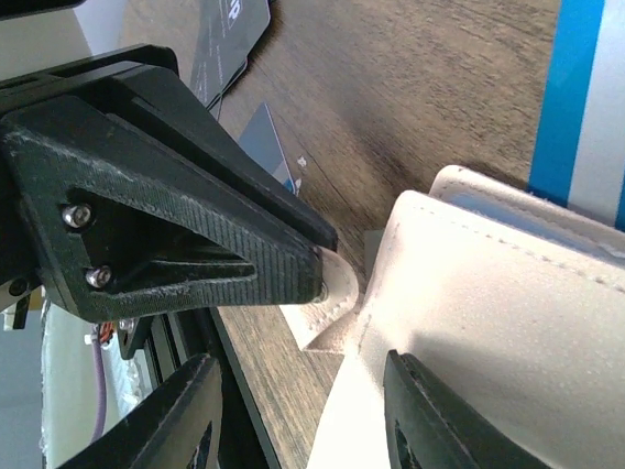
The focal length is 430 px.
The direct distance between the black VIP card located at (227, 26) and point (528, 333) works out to 21.3 centimeters.
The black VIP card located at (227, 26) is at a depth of 22.4 centimeters.
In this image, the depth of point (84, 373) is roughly 45.0 centimeters.
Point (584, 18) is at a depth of 8.8 centimeters.
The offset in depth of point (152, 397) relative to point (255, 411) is -10.8 centimeters.
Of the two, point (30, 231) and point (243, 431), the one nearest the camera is point (30, 231).
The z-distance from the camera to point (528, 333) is 7.6 centimeters.
